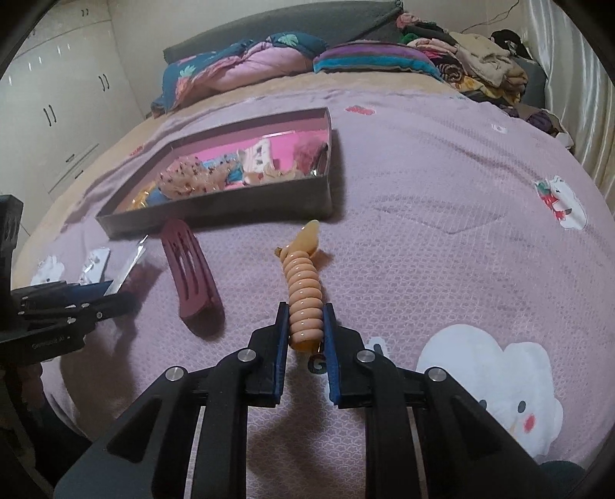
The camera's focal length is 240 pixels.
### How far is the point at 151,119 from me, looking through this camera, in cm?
Close to 120.6 cm.

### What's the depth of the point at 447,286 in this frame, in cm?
Approximately 13.3 cm.

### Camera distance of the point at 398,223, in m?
0.174 m from the camera.

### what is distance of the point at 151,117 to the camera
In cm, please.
Estimated at 130.0 cm.

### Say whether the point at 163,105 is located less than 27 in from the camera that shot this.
no

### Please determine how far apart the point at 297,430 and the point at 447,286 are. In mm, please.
roughly 125 mm

